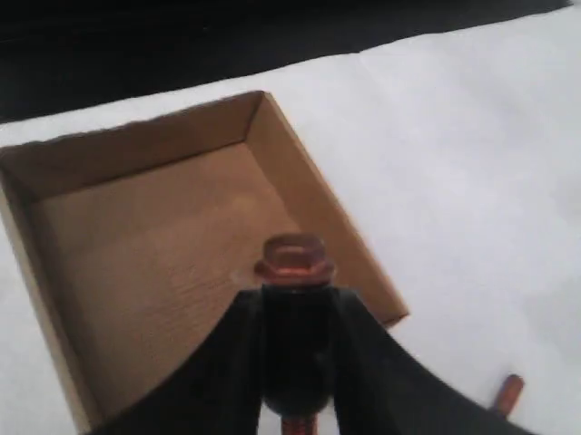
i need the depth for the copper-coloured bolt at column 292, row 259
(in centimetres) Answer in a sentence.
The depth of the copper-coloured bolt at column 292, row 259 is 10.8 cm.
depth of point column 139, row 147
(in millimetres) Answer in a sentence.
From where the picture was taken, point column 139, row 147 is about 302 mm away.
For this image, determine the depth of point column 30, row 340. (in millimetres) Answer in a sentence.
The distance from the camera to point column 30, row 340 is 250 mm.
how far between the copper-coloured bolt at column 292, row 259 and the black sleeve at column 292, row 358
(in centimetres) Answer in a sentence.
The Euclidean distance from the copper-coloured bolt at column 292, row 259 to the black sleeve at column 292, row 358 measures 2.3 cm.
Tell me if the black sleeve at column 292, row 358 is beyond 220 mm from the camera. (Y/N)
N
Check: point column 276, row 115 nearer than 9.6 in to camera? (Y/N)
N
